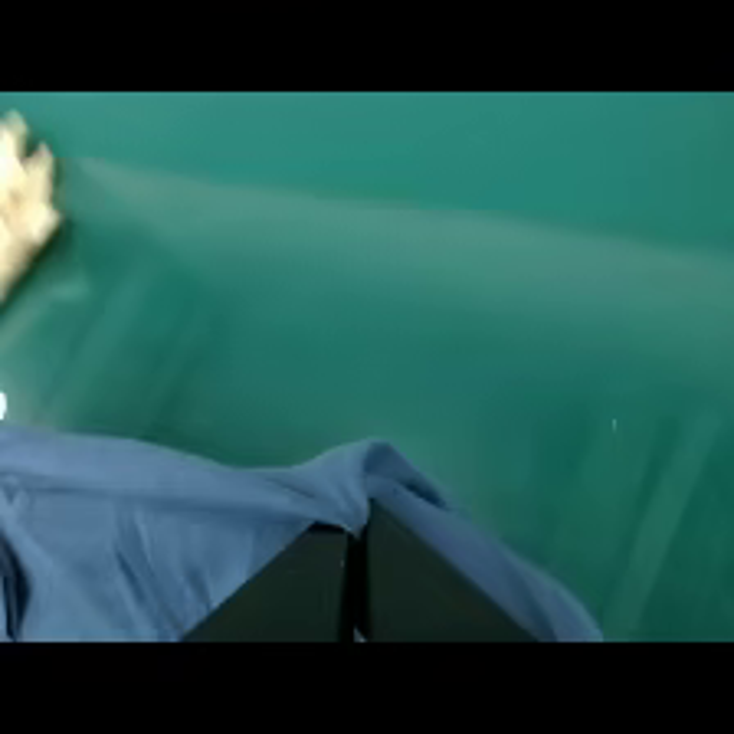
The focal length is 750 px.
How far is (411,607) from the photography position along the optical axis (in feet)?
0.380

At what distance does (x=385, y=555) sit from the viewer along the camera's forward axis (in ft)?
0.449

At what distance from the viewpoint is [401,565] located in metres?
0.131

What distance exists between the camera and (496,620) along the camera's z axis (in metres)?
0.111

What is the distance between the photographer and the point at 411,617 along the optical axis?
11.3cm
